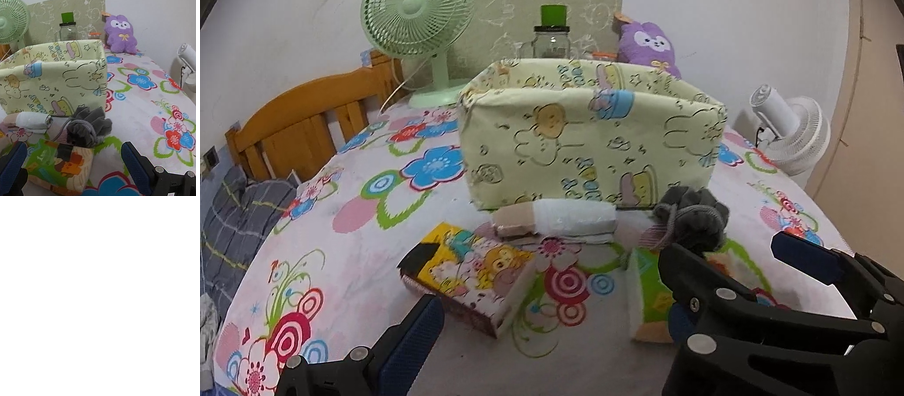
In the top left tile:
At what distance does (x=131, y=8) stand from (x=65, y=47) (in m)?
0.509

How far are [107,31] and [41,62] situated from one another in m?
0.479

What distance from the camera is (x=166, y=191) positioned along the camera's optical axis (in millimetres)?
48

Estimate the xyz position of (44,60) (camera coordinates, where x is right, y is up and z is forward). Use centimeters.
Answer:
(-12.9, 9.6, 28.3)

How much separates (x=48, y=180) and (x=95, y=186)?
0.054 metres

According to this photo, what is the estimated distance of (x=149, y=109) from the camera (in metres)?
0.226

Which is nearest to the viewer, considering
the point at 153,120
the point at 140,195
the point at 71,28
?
the point at 140,195

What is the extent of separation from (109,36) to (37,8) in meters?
0.399

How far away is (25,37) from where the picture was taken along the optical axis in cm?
56.1

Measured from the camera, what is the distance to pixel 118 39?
19.50 inches

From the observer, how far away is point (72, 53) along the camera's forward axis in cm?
27.9

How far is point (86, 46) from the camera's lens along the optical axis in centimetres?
27.3

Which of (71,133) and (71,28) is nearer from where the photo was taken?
(71,133)

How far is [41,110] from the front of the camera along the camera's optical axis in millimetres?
193

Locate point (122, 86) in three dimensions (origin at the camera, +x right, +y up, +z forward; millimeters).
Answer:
(57, 26, 289)

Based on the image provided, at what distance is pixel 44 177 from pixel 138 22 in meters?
0.738

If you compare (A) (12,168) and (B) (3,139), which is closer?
(A) (12,168)

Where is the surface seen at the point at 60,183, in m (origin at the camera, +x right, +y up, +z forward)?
(-0.033, -0.083, 0.098)

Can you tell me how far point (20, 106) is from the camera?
187mm

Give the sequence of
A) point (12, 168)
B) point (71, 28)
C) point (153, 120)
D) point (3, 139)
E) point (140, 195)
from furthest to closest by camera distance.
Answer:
point (71, 28) → point (153, 120) → point (3, 139) → point (140, 195) → point (12, 168)

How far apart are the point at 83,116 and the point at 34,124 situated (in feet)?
0.260

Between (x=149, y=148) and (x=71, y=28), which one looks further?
(x=71, y=28)

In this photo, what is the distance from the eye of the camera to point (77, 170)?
11.0 cm
